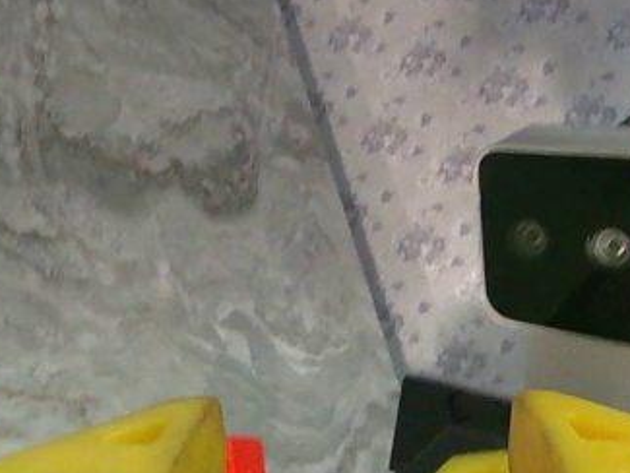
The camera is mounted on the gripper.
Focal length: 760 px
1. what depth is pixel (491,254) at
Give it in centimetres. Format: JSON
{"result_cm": 17.5}
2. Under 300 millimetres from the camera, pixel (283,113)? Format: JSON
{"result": false}
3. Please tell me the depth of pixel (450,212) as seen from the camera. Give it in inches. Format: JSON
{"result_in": 29.2}
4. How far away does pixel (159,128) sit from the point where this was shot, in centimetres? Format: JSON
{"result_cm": 47.4}
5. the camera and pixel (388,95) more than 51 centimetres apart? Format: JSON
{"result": true}
